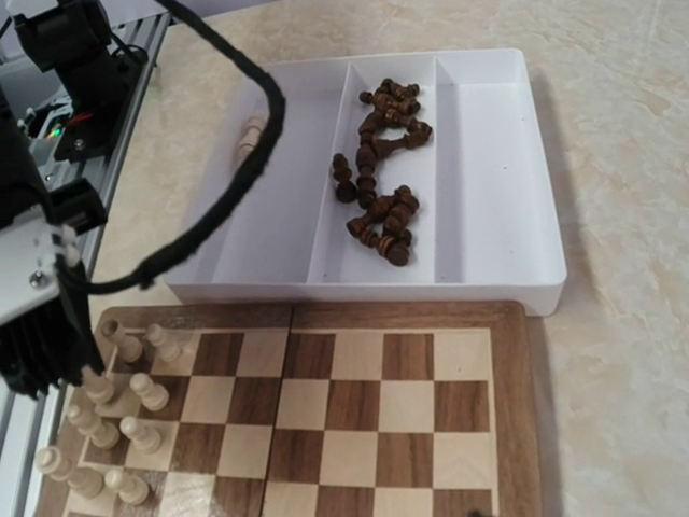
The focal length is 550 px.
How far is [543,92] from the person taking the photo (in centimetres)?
48.6

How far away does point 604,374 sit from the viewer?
12.23 inches

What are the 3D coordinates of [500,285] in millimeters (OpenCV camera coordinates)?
(95, 16, 318)

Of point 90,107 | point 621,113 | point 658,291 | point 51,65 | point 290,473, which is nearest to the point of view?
point 290,473

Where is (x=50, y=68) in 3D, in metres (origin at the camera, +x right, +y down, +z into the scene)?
(-0.298, -0.196, 0.510)

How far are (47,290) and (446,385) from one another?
20.9 cm

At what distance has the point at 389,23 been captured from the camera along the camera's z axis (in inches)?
23.99

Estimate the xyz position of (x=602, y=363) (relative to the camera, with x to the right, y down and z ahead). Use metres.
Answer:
(0.162, 0.064, 0.315)

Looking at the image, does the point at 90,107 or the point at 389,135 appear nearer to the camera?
the point at 389,135

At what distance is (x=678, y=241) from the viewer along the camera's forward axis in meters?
0.36

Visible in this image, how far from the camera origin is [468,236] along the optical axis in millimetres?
391

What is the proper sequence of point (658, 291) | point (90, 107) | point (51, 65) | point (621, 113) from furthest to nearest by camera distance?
point (90, 107) → point (51, 65) → point (621, 113) → point (658, 291)

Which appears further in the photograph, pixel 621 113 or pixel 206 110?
pixel 206 110

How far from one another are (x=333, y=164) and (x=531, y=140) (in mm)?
166

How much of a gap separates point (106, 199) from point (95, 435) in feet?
0.86

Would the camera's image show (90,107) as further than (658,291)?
Yes

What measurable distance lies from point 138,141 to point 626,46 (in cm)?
51.9

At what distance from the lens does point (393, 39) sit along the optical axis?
0.58 meters

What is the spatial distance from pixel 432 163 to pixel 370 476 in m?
0.26

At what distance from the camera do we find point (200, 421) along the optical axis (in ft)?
1.01

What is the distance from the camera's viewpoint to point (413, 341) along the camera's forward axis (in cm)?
31.9

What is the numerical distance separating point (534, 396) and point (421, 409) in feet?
0.21

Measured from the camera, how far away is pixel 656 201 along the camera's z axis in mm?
384
